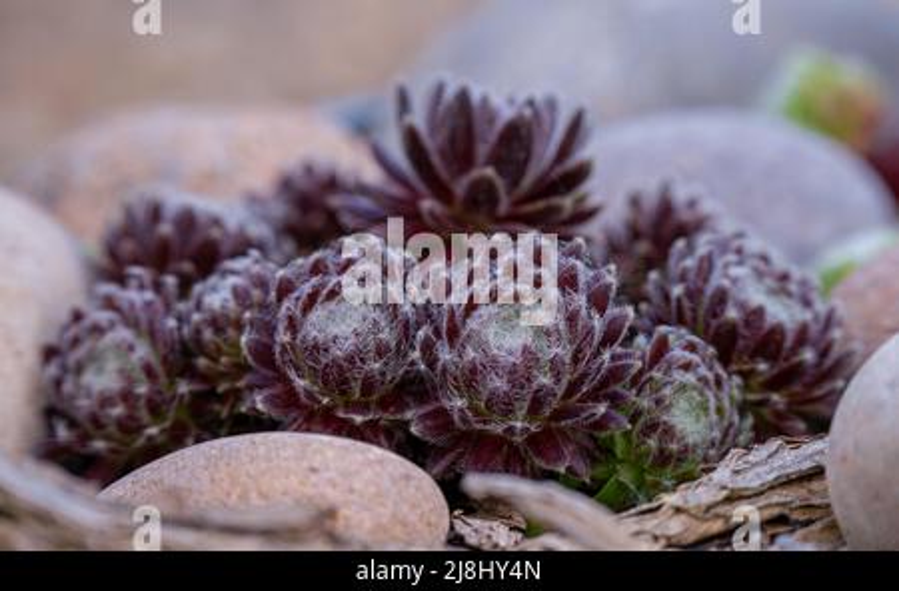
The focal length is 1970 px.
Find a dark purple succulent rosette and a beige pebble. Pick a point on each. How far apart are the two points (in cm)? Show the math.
Dark purple succulent rosette: at (480, 166), depth ≈ 25.6 cm
Beige pebble: at (178, 158), depth ≈ 38.7 cm
Difference across the image ≈ 5.8 cm
Depth difference = 38.7 − 25.6 = 13.1 cm
Total distance = √(difference across the image² + depth difference²) = √(5.8² + 13.1²) = 14.3 cm
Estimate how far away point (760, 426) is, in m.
0.250
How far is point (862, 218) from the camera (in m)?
0.407
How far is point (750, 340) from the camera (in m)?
0.245
